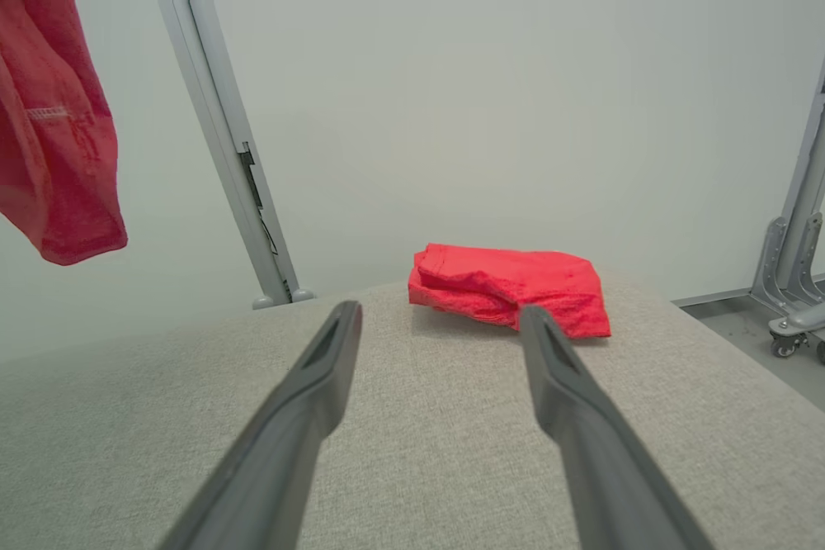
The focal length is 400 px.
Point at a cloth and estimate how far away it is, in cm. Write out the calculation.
Position in the image: (474, 282)
Edges: (411, 271), (603, 301)
Size in the image = √((603 - 411)² + (301 - 271)²) = 194 px
Actual size ≈ 15.2 cm
Distance = focal length × actual size / size in the image = 400 × 15.2 / 194 = 31.3 cm
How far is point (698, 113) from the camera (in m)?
0.680
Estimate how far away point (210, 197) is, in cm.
61.6
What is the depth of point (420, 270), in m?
0.325
